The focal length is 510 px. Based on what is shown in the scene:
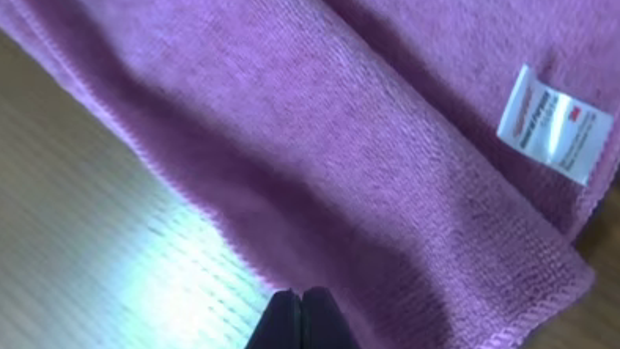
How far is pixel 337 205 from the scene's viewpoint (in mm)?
154

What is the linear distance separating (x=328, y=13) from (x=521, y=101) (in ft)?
0.20

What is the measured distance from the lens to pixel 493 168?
0.14 m

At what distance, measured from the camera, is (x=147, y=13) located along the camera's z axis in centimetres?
17.1

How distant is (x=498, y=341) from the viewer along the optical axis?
0.13 metres

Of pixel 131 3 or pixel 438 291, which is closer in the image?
pixel 438 291

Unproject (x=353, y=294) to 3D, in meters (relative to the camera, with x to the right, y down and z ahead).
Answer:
(0.012, 0.034, 0.149)

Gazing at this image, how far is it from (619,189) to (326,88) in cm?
8.8

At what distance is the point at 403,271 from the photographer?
0.476 feet

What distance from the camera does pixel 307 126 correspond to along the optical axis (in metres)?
0.15

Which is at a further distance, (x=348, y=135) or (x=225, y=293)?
(x=225, y=293)

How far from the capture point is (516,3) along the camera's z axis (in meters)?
0.15

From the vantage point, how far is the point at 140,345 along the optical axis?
0.644ft

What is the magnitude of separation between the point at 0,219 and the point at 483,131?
19.3cm

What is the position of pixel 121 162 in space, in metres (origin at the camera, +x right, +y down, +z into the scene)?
(-0.072, -0.005, 0.192)

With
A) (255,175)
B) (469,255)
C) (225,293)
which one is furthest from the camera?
(225,293)

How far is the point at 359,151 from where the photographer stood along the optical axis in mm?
149

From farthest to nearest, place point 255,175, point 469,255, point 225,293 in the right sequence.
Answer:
point 225,293, point 255,175, point 469,255

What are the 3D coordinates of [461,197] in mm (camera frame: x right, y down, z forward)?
(41, 6, 139)

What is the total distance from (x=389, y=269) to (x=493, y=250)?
0.093 ft

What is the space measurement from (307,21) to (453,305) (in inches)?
3.53

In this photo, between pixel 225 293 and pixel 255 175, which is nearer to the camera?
pixel 255 175

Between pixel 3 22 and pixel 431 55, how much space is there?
15.5 centimetres
